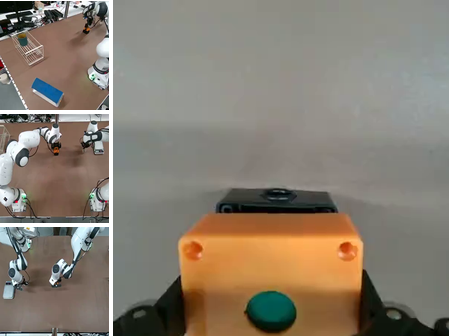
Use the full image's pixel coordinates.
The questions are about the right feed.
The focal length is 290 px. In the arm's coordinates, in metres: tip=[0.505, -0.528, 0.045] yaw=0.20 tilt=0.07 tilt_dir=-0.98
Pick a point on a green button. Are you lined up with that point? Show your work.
Green button: pixel (272, 310)
Where the gripper would land: (277, 276)
Error right in the image: about 0.000 m
Error up in the image: about 0.004 m
Image right, in the arm's axes = (cos(yaw), sin(yaw)) = (cos(0.20), sin(0.20)) = (0.980, 0.199)
Image up, in the arm's axes = (-sin(yaw), cos(yaw)) = (-0.199, 0.980)
Move = error right * image right + error up * image up = 0.000 * (0.980, 0.199) + 0.004 * (-0.199, 0.980) = (-0.001, 0.004) m
Goal = tip + move = (0.505, -0.528) + (-0.001, 0.004) = (0.504, -0.524) m
Distance to move = sqrt((-0.001)^2 + 0.004^2) = 0.004 m
Lined up (within 0.02 m)? 0.004 < 0.02, so yes
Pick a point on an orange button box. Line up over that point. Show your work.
Orange button box: pixel (269, 260)
Where the gripper would land: (277, 276)
Error right in the image: about -0.001 m
Error up in the image: about 0.027 m
Image right, in the arm's axes = (cos(yaw), sin(yaw)) = (cos(0.20), sin(0.20)) = (0.980, 0.199)
Image up, in the arm's axes = (-sin(yaw), cos(yaw)) = (-0.199, 0.980)
Move = error right * image right + error up * image up = -0.001 * (0.980, 0.199) + 0.027 * (-0.199, 0.980) = (-0.006, 0.026) m
Goal = tip + move = (0.505, -0.528) + (-0.006, 0.026) = (0.499, -0.502) m
Distance to move = sqrt((-0.006)^2 + 0.026^2) = 0.027 m
Lined up before moving (within 0.02 m)? 0.027 >= 0.02, so no
